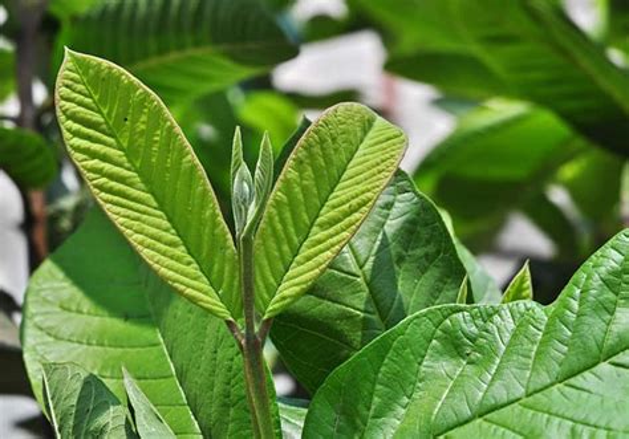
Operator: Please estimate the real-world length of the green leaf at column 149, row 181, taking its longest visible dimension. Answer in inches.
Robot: 3.0
